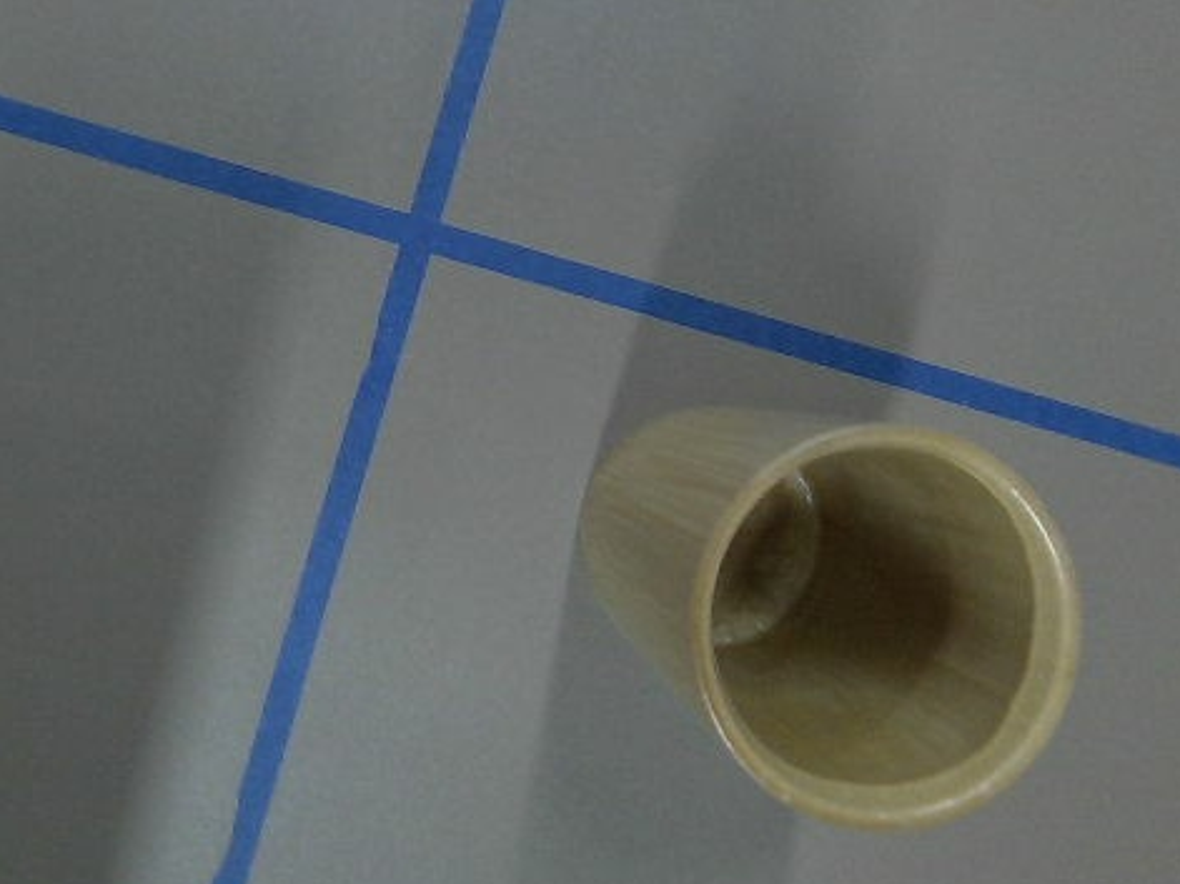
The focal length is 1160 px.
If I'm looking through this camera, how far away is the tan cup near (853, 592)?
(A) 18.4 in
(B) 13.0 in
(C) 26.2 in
B
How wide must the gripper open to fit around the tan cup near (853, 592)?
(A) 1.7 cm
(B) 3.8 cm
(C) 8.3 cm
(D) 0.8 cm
C
